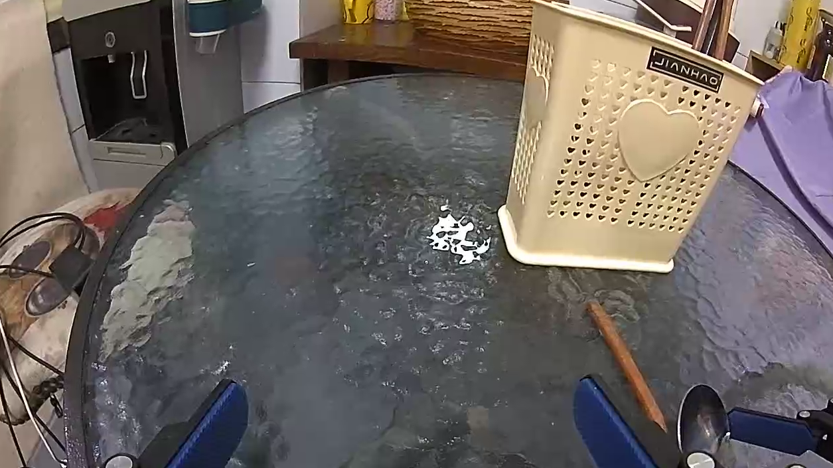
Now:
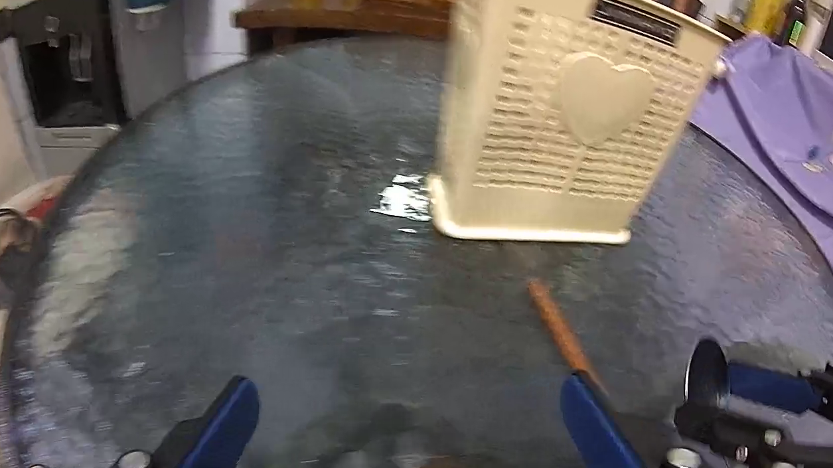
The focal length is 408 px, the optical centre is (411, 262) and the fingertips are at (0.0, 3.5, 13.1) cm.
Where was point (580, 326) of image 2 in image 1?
[633, 344]
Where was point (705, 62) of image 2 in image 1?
[744, 105]
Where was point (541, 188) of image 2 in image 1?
[600, 219]
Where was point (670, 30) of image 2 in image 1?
[715, 78]
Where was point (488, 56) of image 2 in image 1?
[560, 101]
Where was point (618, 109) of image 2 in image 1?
[669, 149]
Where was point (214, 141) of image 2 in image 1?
[281, 164]
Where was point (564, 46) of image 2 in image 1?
[624, 93]
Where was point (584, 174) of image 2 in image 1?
[638, 208]
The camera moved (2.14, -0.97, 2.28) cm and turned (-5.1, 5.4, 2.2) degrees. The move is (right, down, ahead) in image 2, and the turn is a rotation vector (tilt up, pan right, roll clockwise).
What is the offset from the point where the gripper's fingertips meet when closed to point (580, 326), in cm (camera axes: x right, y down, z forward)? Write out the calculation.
Same point in image 1: (633, 344)
Lens distortion: too large to triangulate
Depth by eye ≈ 20.3 cm
Right of the camera ≈ 9.0 cm
Down from the camera ≈ 3.4 cm
From the fingertips = (right, down, depth) − fingertips = (9.0, 3.4, 20.3) − (0.0, 3.5, 13.1) = (9.0, -0.1, 7.2) cm
Between the fingers? no
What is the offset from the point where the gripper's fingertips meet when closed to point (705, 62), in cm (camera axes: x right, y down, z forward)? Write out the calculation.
Same point in image 1: (744, 105)
Lens distortion: too large to triangulate
Depth by eye ≈ 15.2 cm
Right of the camera ≈ 15.4 cm
Down from the camera ≈ -10.5 cm
From the fingertips = (right, down, depth) − fingertips = (15.4, -10.5, 15.2) − (0.0, 3.5, 13.1) = (15.4, -14.0, 2.1) cm
Between the fingers? no
